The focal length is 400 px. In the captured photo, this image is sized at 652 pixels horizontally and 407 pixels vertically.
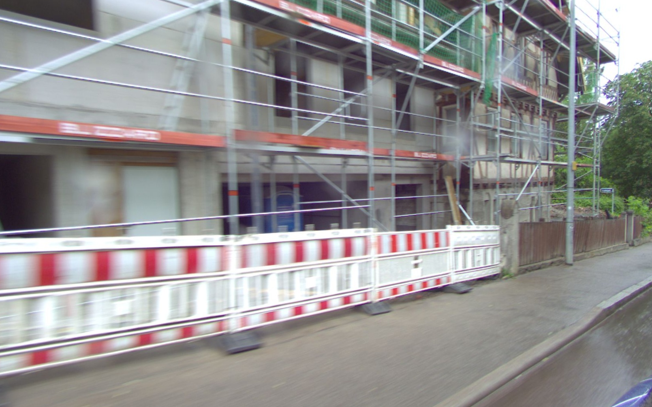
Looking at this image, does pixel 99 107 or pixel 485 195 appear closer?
pixel 99 107

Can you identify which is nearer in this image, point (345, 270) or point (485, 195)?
point (345, 270)

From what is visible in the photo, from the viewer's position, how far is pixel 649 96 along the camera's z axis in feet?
95.6

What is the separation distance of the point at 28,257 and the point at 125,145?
8.58 ft

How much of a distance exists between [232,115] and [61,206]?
2.86 m

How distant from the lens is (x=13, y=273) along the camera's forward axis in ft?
9.24

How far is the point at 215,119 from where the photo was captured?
6.47 meters

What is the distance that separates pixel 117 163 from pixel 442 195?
10040mm

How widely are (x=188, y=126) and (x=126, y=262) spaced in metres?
3.25

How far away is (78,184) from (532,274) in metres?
8.71

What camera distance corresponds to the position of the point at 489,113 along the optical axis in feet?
45.2

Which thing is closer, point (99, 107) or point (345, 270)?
point (99, 107)

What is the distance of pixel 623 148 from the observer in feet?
109

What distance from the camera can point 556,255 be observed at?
1063 cm

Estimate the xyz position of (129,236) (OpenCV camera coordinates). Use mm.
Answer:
(-3320, 540, 6574)

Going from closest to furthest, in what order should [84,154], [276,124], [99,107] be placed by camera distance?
[99,107]
[84,154]
[276,124]

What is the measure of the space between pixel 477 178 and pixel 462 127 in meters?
1.59

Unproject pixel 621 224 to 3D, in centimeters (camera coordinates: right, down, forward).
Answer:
(1048, 74, 1507)

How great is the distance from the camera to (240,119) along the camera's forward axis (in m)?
6.79

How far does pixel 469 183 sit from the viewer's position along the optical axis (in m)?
12.8

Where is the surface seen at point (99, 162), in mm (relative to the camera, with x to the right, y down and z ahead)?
(-3658, -646, 6261)

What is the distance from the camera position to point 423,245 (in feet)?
21.0

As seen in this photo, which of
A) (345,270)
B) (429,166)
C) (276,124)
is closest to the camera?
(276,124)
